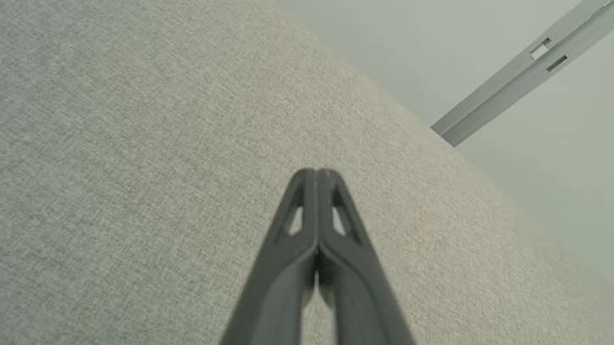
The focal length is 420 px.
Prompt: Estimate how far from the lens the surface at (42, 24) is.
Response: The surface at (42, 24) is at a depth of 20.4 centimeters.

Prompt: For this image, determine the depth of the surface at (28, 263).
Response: The camera is separated from the surface at (28, 263) by 14.4 centimeters.

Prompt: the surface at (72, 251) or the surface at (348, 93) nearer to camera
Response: Comparing the surface at (72, 251) and the surface at (348, 93), the smaller distance from the camera belongs to the surface at (72, 251).

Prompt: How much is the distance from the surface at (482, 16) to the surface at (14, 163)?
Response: The vector from the surface at (482, 16) to the surface at (14, 163) has a length of 69.5 centimeters.

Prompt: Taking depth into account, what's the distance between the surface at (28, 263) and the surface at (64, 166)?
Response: The segment joining the surface at (28, 263) and the surface at (64, 166) has a length of 4.4 centimeters.

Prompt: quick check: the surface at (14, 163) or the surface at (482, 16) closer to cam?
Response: Of the surface at (482, 16) and the surface at (14, 163), the one nearer the lens is the surface at (14, 163).

